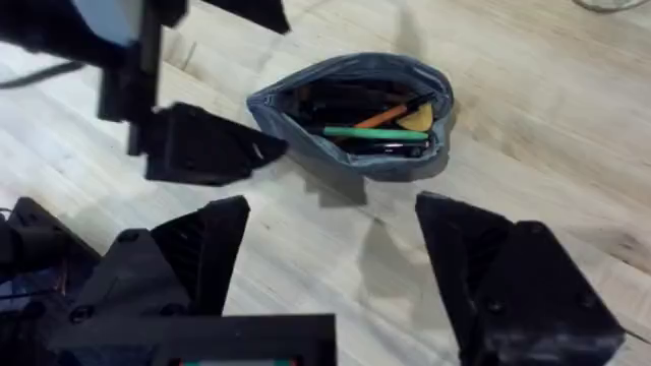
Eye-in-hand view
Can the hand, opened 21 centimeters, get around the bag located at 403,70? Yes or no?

yes

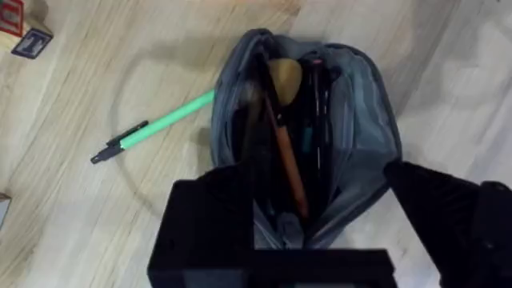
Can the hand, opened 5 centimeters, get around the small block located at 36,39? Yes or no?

yes

